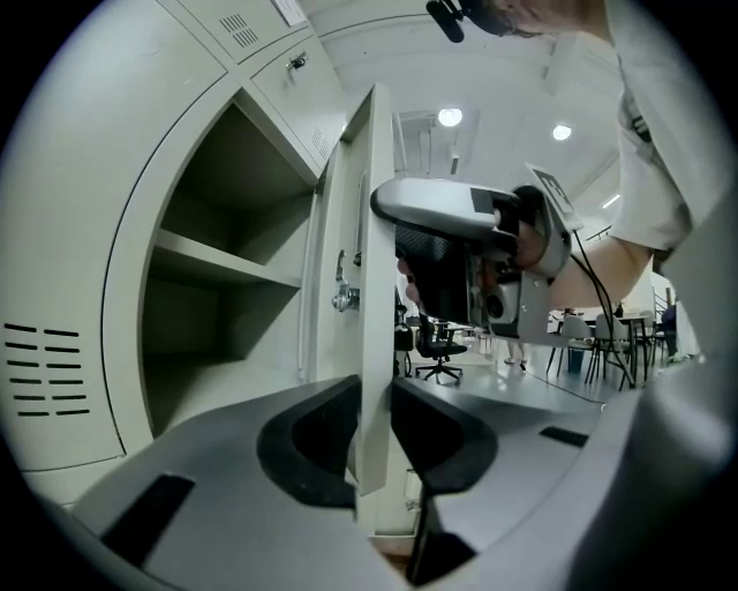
Question: Measure how far point 421,158 and the locker door at 373,230 are from each other. Use cm. No need to be exact. Format: JSON
Answer: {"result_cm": 535}

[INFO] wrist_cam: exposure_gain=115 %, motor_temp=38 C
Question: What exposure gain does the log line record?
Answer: 115 %

Question: How far back from the lens is the locker door at 373,230 in cm? No need to be exact. Format: JSON
Answer: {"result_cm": 11}

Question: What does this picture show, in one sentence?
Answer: A fisheye view shows gripper jaws around the edge of an open metal locker door, with a person's hand holding another grey device on the other side.

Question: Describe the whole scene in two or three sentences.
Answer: On the left are pale metal lockers with vent slots, one of them open to show empty shelves. A gripper's dark-padded jaws are around the edge of the open door, while a person in a white top holds a similar grey device to the right. Behind them is a bright room with chairs, tables and round ceiling lights.

